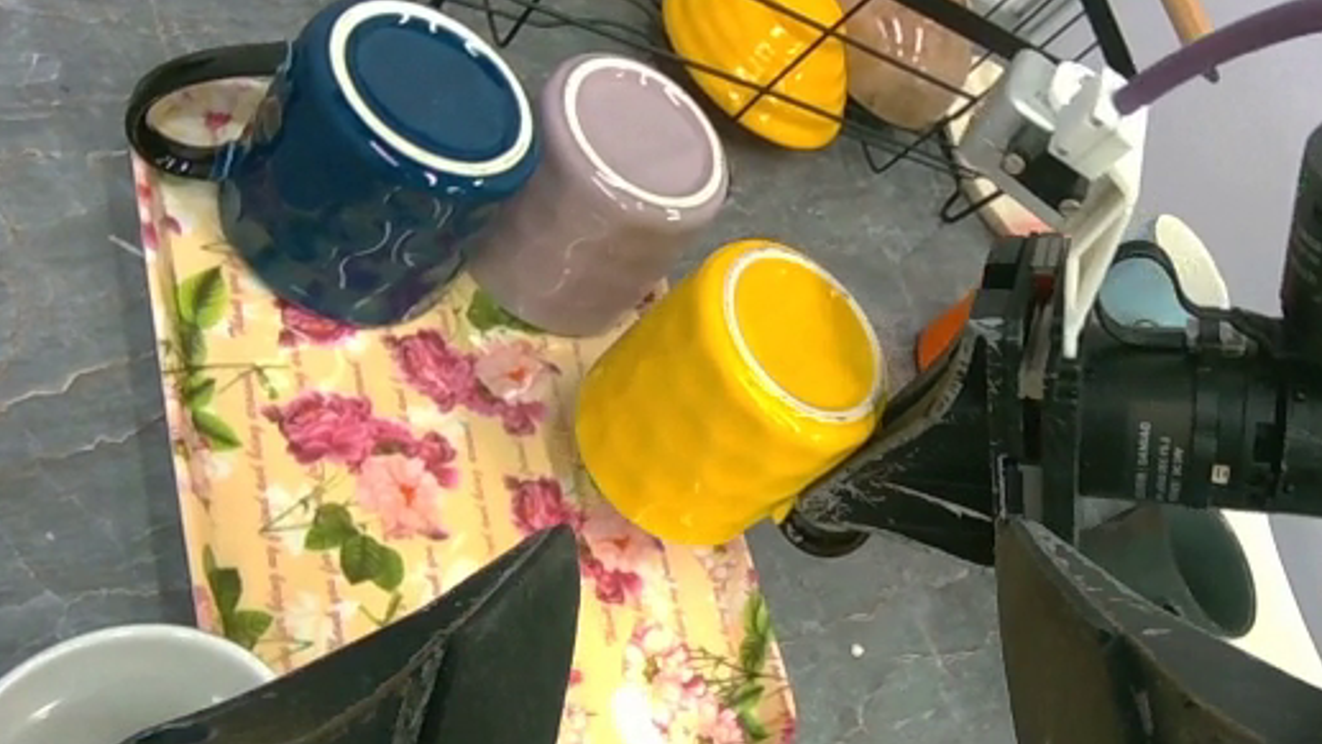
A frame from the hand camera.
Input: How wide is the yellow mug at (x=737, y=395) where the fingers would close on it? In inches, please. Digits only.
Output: 3.1
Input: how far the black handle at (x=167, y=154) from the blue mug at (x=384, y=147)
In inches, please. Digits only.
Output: 3.5
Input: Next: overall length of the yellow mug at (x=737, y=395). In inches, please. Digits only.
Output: 4.5
